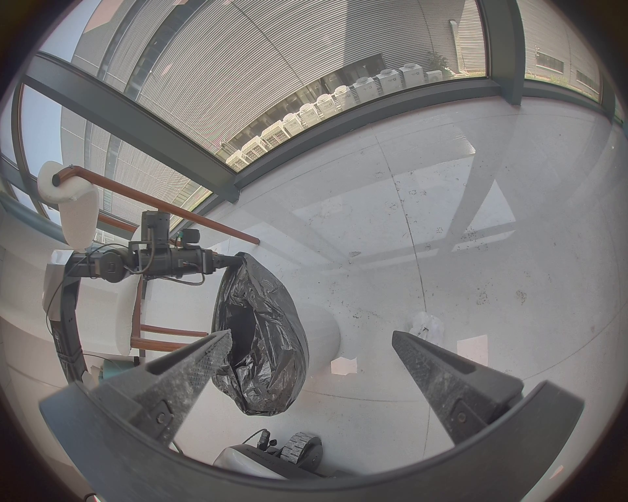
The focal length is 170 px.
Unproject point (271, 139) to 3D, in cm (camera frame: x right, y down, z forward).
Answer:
(-21.4, -57.9, 76.6)

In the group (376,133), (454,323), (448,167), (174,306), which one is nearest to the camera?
(454,323)

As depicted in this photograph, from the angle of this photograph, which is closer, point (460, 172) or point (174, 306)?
point (460, 172)

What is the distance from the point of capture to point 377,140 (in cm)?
56.3

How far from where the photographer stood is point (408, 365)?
0.240 feet

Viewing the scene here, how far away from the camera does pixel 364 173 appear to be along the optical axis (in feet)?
1.79

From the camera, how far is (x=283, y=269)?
0.59 m

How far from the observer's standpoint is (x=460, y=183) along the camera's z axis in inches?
14.69

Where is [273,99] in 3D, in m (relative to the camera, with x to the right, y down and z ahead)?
(-0.168, -0.650, 0.562)

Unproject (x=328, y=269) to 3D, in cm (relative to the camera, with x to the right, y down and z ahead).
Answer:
(4.6, 5.4, 51.1)

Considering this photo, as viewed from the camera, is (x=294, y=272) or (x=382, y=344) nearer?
(x=382, y=344)

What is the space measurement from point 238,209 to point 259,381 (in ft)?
2.85

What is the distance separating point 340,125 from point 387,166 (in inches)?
12.76

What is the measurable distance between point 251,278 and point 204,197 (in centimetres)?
116.9

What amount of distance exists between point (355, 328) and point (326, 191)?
46.6cm

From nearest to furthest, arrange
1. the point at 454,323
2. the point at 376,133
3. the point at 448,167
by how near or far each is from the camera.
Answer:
the point at 454,323 → the point at 448,167 → the point at 376,133

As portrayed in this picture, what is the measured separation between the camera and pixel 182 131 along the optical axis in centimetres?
59.4

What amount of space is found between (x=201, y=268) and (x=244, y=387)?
8.32 inches

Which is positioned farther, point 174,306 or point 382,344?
point 174,306

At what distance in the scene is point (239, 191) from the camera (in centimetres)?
95.1

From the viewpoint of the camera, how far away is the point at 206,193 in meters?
1.06

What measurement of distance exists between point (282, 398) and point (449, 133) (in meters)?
0.87

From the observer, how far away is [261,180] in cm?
86.6
